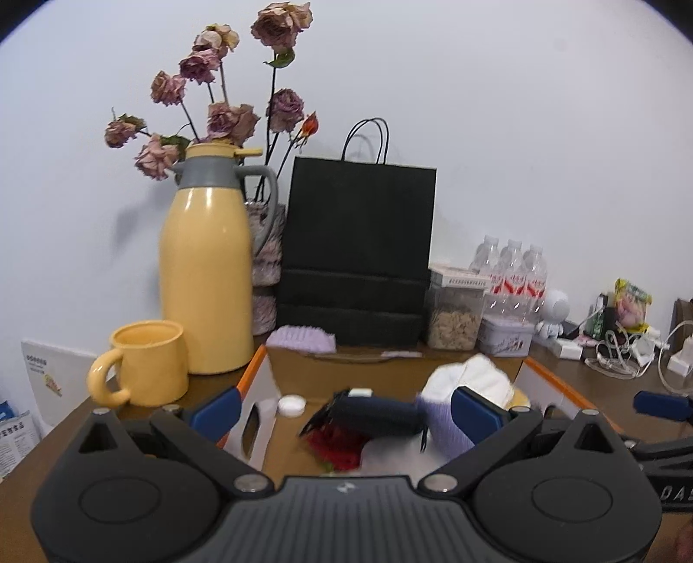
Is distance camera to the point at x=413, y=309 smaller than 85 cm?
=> yes
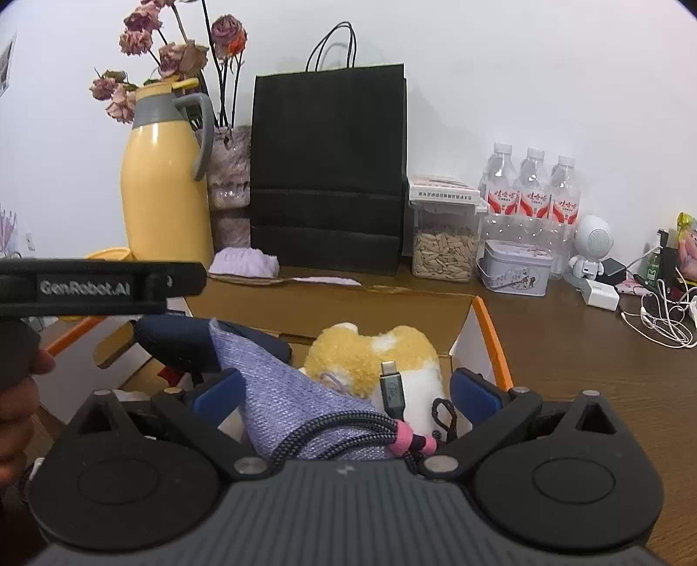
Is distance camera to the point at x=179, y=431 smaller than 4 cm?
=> no
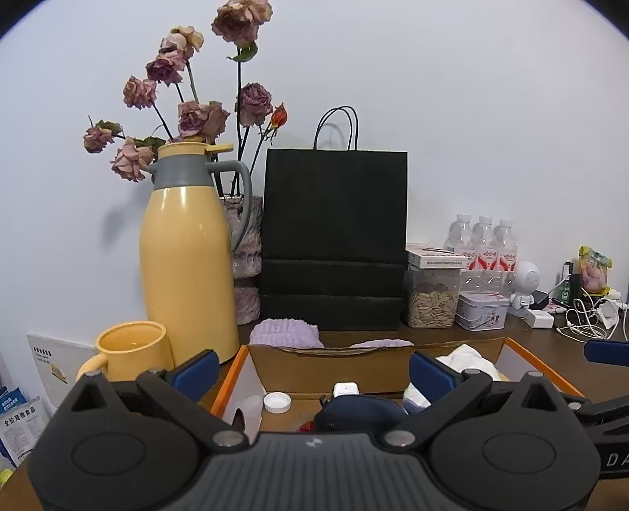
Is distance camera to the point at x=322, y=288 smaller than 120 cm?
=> yes
